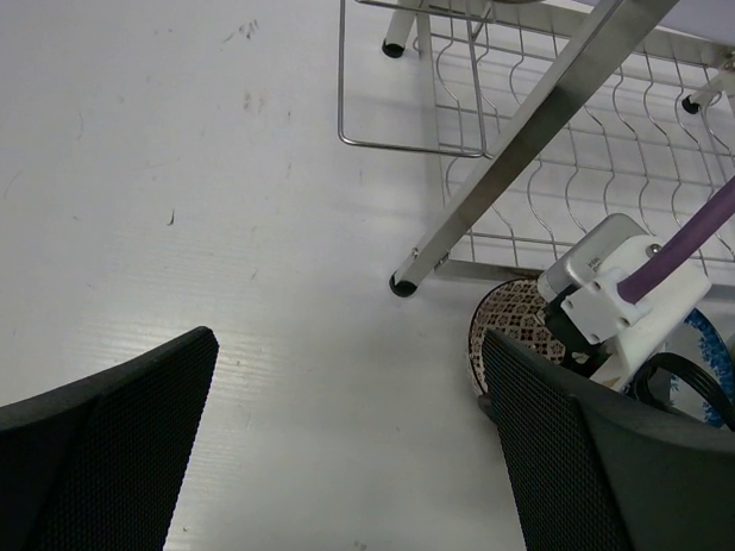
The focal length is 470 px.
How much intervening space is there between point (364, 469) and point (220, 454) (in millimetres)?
103

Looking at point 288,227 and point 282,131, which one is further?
point 282,131

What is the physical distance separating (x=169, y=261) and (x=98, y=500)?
29.9 centimetres

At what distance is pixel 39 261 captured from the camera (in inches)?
13.37

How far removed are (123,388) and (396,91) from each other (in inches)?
17.02

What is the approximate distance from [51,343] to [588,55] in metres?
0.362

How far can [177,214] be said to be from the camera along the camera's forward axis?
1.229 ft

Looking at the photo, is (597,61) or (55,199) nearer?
(597,61)

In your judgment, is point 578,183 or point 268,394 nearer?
point 268,394

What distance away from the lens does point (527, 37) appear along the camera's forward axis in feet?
1.739

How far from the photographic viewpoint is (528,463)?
10.7 cm

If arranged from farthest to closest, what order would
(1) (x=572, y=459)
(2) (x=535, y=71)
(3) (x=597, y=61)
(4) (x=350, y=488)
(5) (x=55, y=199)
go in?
(2) (x=535, y=71) > (5) (x=55, y=199) > (4) (x=350, y=488) > (3) (x=597, y=61) > (1) (x=572, y=459)

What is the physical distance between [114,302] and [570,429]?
0.340m

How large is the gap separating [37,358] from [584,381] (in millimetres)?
353

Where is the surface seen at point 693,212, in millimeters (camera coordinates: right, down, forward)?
(348, -67, 493)

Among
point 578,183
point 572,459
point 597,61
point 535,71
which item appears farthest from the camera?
point 535,71

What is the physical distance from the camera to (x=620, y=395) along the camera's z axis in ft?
0.300

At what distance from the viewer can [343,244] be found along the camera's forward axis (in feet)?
1.301

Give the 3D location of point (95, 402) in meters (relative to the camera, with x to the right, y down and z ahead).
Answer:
(-0.051, 0.024, 0.085)

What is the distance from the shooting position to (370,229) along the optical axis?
16.02 inches

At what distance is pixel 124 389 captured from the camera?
9.4cm

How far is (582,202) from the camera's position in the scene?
18.35 inches

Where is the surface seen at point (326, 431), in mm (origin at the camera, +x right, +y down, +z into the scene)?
(-30, 115, 341)
